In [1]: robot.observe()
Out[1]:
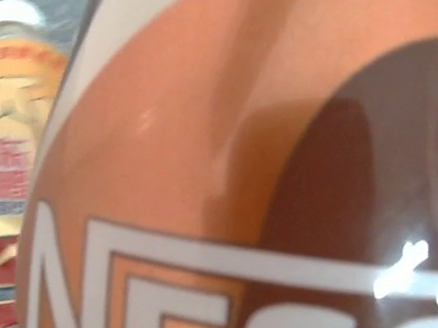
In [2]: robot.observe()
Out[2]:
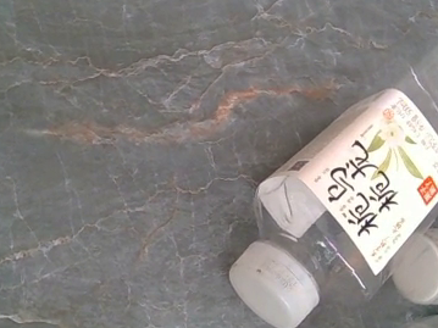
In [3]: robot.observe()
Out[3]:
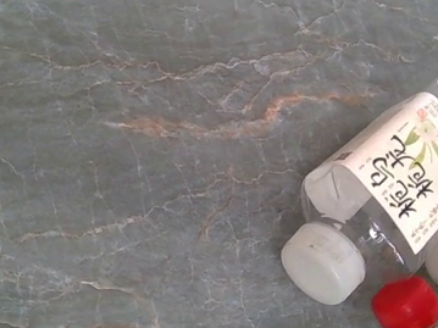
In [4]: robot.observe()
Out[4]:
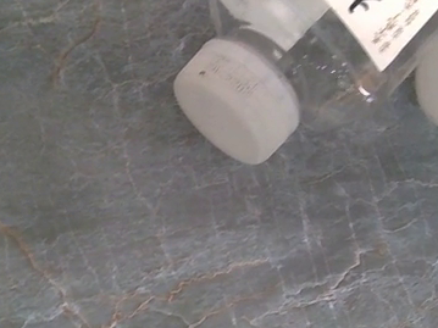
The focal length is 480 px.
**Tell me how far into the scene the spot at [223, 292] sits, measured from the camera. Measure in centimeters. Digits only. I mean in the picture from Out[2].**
23.2

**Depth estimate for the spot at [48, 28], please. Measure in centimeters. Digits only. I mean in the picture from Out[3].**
24.3

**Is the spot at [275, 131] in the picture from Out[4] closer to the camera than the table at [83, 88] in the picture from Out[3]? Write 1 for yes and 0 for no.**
1

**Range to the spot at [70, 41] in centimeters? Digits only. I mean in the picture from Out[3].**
24.6

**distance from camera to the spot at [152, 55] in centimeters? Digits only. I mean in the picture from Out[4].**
17.8

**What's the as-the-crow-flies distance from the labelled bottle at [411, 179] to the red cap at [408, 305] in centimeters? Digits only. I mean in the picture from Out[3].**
6.5

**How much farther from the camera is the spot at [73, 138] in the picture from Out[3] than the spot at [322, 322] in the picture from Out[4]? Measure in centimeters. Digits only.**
4.3

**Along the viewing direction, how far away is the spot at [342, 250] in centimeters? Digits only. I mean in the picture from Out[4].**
19.5

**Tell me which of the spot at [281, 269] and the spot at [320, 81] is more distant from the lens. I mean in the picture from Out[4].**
spot at [281, 269]

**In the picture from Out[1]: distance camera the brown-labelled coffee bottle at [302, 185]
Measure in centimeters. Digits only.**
4.9

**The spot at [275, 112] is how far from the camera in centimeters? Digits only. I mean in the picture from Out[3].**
28.6

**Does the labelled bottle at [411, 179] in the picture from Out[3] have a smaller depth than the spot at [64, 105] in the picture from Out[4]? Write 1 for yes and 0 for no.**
0

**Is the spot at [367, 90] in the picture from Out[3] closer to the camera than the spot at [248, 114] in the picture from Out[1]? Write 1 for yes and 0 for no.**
0

